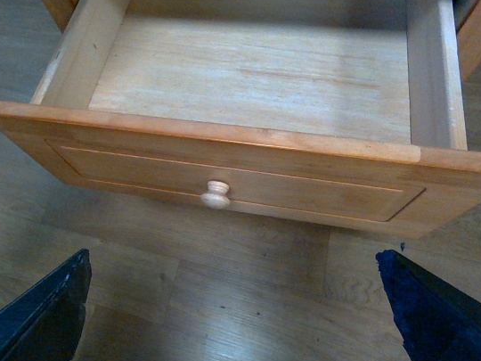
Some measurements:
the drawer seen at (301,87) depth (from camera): 15 inches
